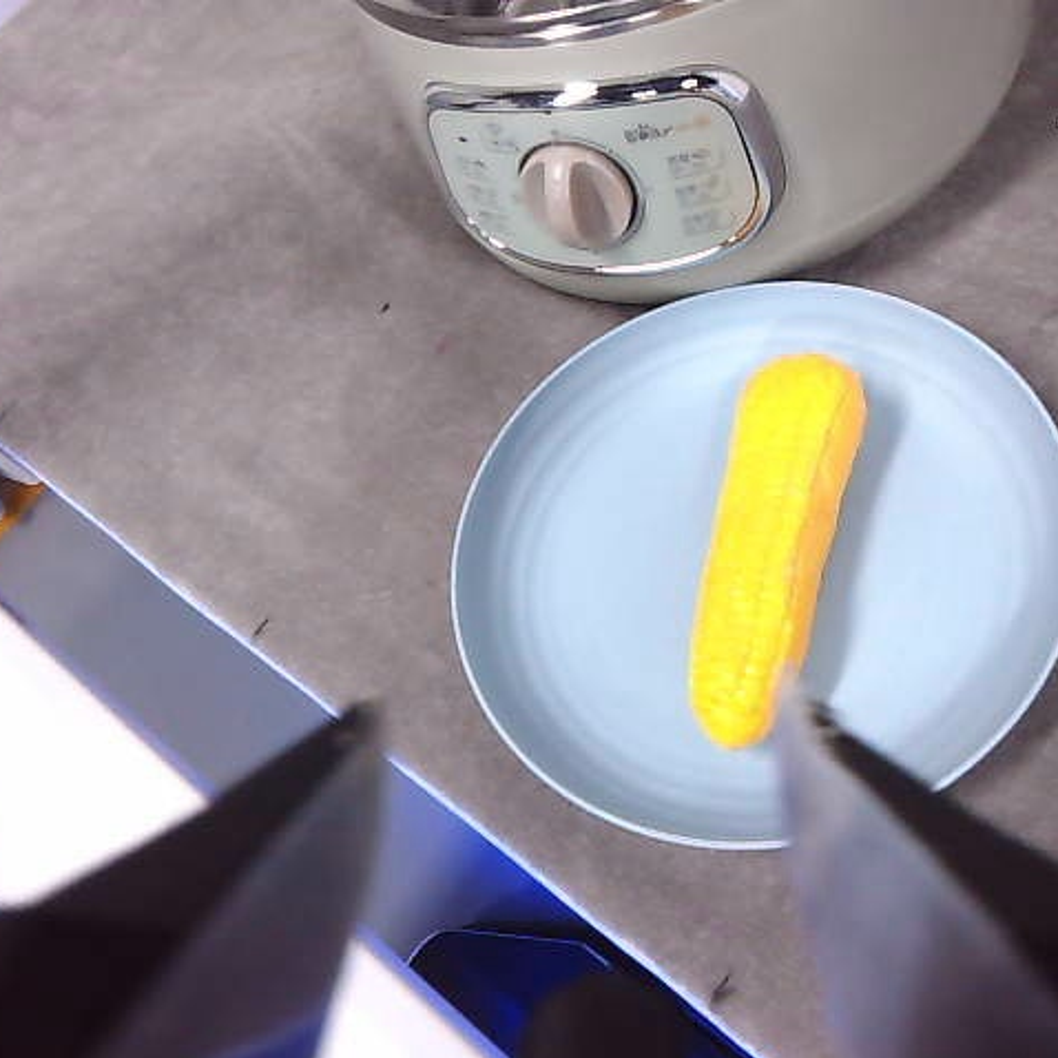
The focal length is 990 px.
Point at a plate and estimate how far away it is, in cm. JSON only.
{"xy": [950, 592], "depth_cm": 30.8}
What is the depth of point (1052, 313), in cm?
35.0
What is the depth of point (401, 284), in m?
0.461
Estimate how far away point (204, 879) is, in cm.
8.3
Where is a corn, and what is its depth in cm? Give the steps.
Position in the image: (797, 432)
Edges: (731, 747), (813, 355)
Size in the image = sqrt((813 - 731)^2 + (747 - 355)^2) = 400 px
Actual size ≈ 12.9 cm
Distance = focal length * actual size / size in the image = 990 * 12.9 / 400 = 31.9 cm
